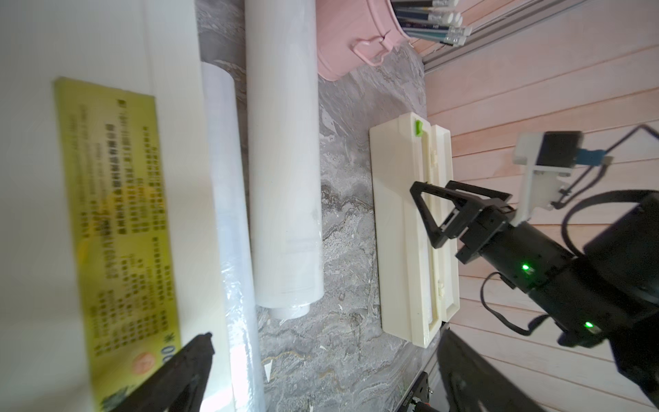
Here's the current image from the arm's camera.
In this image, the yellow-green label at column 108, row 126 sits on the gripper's left.
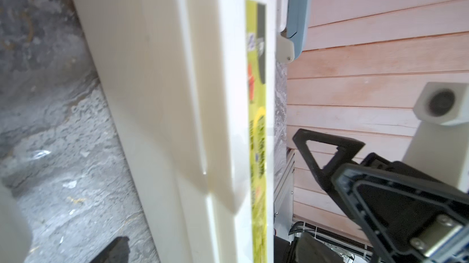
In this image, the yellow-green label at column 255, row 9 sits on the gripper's right.
